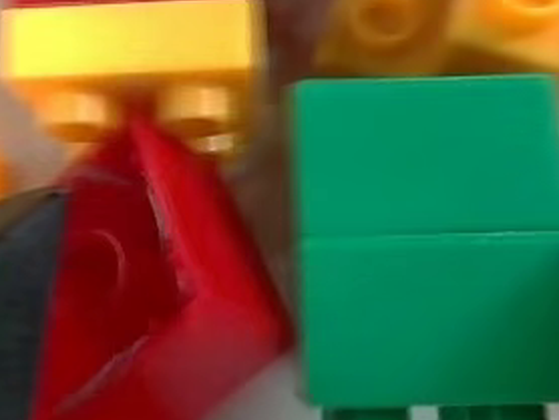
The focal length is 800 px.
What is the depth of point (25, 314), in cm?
8.3
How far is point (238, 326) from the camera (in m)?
0.100
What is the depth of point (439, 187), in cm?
9.2
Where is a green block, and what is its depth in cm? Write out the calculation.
Pixel: (399, 157)
Endpoints: (430, 79), (435, 233)
Apparent span = sqrt((435 - 430)^2 + (233 - 79)^2) = 154 px
Real span ≈ 1.8 cm
Depth = focal length * real span / apparent span = 800 * 1.8 / 154 = 9.4 cm
